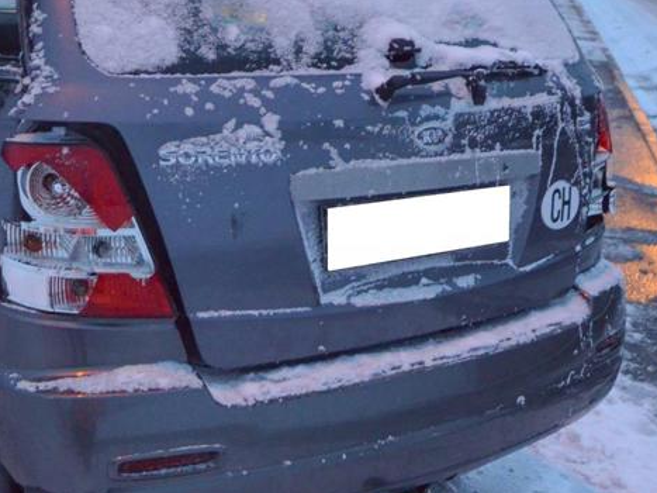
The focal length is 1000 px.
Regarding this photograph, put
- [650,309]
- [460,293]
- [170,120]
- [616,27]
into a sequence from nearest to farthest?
[170,120]
[460,293]
[650,309]
[616,27]

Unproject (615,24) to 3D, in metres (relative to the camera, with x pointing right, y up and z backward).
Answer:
(5.52, 4.33, -20.15)

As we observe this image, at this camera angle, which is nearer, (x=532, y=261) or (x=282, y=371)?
(x=282, y=371)

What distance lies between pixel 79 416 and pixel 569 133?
138 cm

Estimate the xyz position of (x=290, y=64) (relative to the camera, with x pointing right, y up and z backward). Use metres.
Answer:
(-0.08, 0.38, -2.06)

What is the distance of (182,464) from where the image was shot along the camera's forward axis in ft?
6.17

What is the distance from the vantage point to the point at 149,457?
185 cm

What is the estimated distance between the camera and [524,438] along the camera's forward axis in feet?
7.94

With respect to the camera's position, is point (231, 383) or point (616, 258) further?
point (616, 258)

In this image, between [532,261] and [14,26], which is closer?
[14,26]

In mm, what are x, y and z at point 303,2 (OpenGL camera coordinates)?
(-55, 531, -2157)

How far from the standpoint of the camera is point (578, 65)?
271 cm

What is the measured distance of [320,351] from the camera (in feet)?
6.69

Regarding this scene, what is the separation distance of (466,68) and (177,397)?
991 millimetres

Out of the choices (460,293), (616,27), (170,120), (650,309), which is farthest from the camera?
(616,27)

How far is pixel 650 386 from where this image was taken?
402 centimetres

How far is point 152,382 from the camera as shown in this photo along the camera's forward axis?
185 centimetres

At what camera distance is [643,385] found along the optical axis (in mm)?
4024

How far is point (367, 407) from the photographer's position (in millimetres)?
2059

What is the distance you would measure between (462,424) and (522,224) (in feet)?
1.62

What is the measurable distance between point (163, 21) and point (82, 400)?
2.49 feet

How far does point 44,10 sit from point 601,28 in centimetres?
1875

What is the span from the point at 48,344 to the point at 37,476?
0.27 m
